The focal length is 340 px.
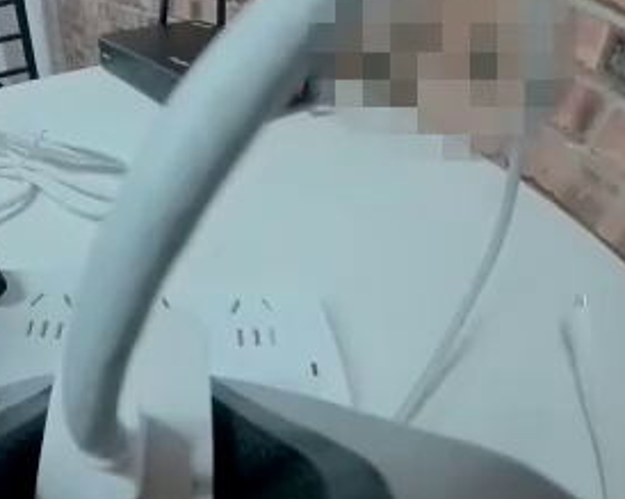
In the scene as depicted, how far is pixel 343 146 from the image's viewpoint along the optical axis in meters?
0.323

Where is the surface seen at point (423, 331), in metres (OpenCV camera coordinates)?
(0.061, 0.044, 0.200)

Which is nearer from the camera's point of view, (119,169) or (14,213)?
(14,213)

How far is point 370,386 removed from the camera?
0.552ft

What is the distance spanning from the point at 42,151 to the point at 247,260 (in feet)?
0.553

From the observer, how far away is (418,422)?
16.3 cm

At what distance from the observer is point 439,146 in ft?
1.219

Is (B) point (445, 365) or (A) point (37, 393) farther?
(B) point (445, 365)

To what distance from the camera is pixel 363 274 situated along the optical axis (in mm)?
217

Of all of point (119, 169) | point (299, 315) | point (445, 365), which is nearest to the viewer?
point (299, 315)

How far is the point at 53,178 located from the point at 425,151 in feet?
1.101

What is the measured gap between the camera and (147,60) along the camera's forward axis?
290 mm

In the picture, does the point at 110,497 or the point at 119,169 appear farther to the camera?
the point at 119,169

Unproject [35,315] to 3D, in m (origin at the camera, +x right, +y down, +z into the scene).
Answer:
(-0.104, 0.030, 0.105)

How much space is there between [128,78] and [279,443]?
1.301ft

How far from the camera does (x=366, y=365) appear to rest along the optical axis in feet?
0.575

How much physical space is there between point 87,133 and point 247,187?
0.526ft

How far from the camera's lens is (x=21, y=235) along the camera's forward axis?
0.155 meters

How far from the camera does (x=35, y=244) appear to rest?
154mm

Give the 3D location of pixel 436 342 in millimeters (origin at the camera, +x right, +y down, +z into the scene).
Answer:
(68, 49, 197)

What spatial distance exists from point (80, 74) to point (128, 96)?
116 mm

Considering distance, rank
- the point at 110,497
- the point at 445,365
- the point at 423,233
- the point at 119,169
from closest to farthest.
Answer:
the point at 110,497
the point at 445,365
the point at 119,169
the point at 423,233

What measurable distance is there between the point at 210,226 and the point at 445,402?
0.158m
